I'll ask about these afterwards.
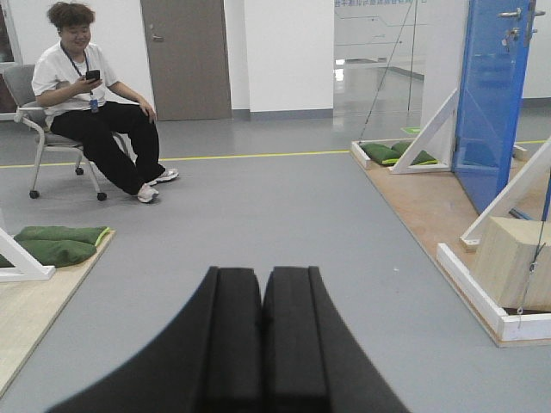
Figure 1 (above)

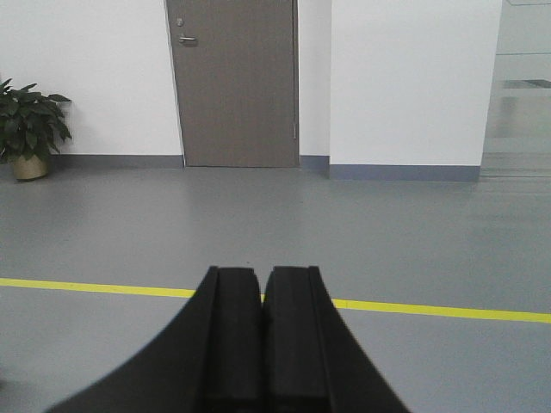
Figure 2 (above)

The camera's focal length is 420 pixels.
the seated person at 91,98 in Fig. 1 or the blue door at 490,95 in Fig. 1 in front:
the blue door
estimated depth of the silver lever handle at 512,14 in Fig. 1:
1.80 metres
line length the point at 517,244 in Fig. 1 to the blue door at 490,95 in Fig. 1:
1.05 metres
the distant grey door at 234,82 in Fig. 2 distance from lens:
3.13 metres
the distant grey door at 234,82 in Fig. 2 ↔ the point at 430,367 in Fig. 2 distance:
2.36 metres
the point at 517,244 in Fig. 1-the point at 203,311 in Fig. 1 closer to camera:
the point at 203,311 in Fig. 1
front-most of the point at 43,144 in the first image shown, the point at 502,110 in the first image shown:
the point at 502,110 in the first image shown
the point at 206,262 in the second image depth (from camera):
1.97 metres
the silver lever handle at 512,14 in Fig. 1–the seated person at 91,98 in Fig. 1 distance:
2.21 metres
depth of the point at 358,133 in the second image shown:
2.86 metres
